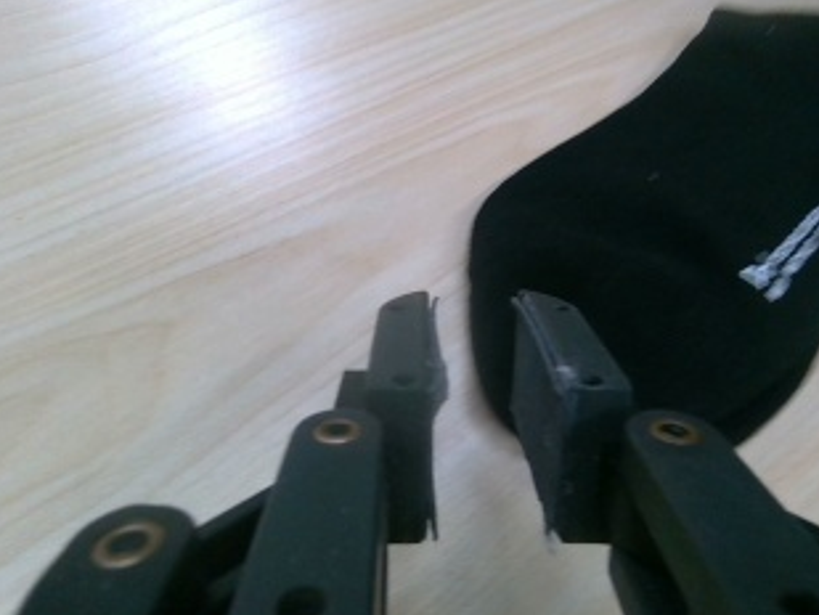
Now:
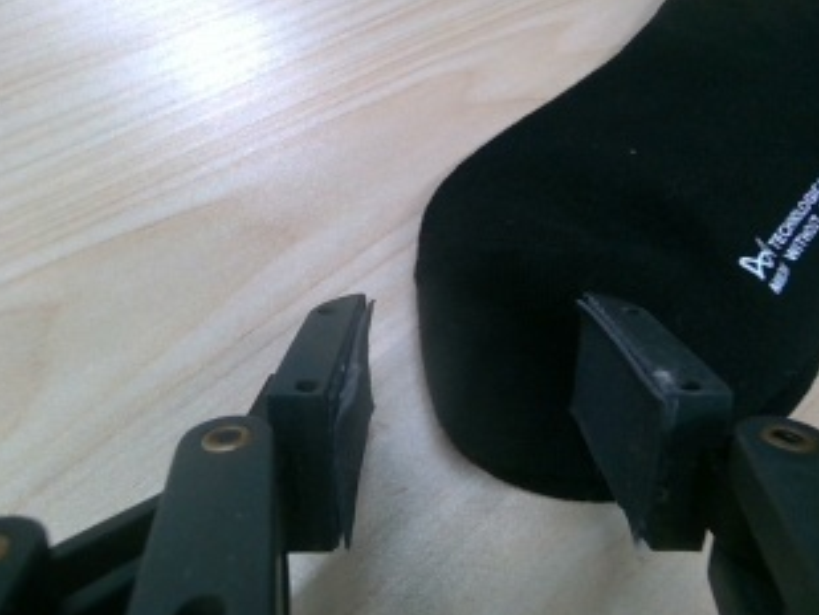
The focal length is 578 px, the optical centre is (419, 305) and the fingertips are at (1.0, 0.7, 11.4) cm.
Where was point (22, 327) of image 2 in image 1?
[143, 341]
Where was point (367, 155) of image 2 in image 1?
[436, 195]
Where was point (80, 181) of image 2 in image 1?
[186, 213]
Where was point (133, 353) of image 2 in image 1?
[241, 366]
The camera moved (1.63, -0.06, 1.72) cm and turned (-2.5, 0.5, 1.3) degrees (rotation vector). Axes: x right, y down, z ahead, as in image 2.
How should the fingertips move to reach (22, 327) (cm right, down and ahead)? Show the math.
Match in image 1: (143, 341)
Lens distortion: small
With the camera's turn undone = (143, 341) rotated by (2.5, -0.5, -1.3) degrees = (138, 322)
Disparity in x = 138 - 22 = 116 px
Pixels from centre = 138 - 419 = -281 px
Depth = (focal length * move right - pixels from centre * move ahead) / disparity = (578 * 1.63 - (-281) * 1.72) / 116 = (942.14 - (-483.32)) / 116 = 1425.46 / 116 = 12.3 cm
Right of the camera = (x - centre x) * depth / focal length = (22 - 419) * 12.3 / 578 = -8.4 cm
Down from the camera = (y - centre y) * depth / focal length = (327 - 305) * 12.3 / 578 = 0.5 cm
From the fingertips = (right, down, depth) - fingertips = (-8.4, 0.5, 12.3) - (1.0, 0.7, 11.4) = (-9.4, -0.2, 0.9) cm
Is that point where the fingertips would close? no
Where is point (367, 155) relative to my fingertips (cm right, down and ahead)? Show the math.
Match in image 1: (436, 195)
Lens distortion: small
With the camera's turn undone = (436, 195) rotated by (2.5, -0.5, -1.3) degrees = (428, 168)
Disparity in x = 428 - 367 = 61 px
Pixels from centre = 428 - 419 = 9 px
Depth = (focal length * move right - pixels from centre * move ahead) / disparity = (578 * 1.63 - 9 * 1.72) / 61 = (942.14 - 15.48) / 61 = 926.66 / 61 = 15.2 cm
Right of the camera = (x - centre x) * depth / focal length = (367 - 419) * 15.2 / 578 = -1.4 cm
Down from the camera = (y - centre y) * depth / focal length = (155 - 305) * 15.2 / 578 = -3.9 cm
From the fingertips = (right, down, depth) - fingertips = (-1.4, -3.9, 15.2) - (1.0, 0.7, 11.4) = (-2.4, -4.6, 3.8) cm
Is that point where the fingertips would close? no
